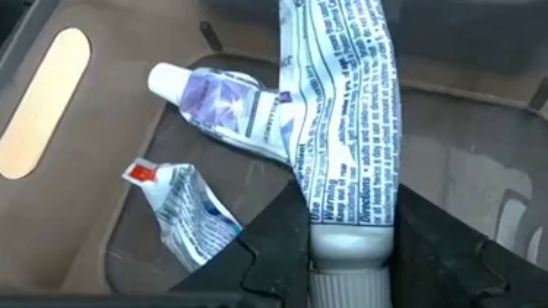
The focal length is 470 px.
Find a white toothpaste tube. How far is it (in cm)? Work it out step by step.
Pixel: (341, 94)
Endpoints: (282, 127), (400, 115)
Size in pixels = sqrt((400 - 282)**2 + (127 - 115)**2) = 119 px
Real size ~ 2.6 cm
Depth = focal length * real size / size in pixels = 470 * 2.6 / 119 = 10.3 cm
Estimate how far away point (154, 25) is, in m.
0.21
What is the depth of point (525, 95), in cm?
19.2
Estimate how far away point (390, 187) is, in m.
0.09
